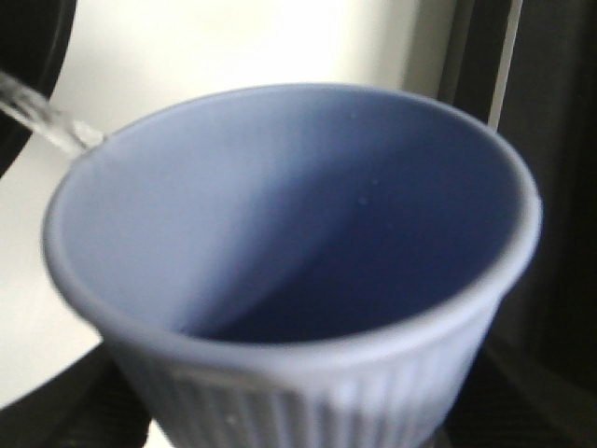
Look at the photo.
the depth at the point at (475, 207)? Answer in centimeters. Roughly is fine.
Maybe 10 cm.
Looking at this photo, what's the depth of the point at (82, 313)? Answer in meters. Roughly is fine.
I'd say 0.06 m.
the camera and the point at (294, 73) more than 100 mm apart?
yes
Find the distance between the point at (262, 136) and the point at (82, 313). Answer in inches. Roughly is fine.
My estimate is 3 in.
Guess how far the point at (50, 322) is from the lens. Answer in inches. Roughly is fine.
Estimated at 14 in.
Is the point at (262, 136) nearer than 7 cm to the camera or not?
no
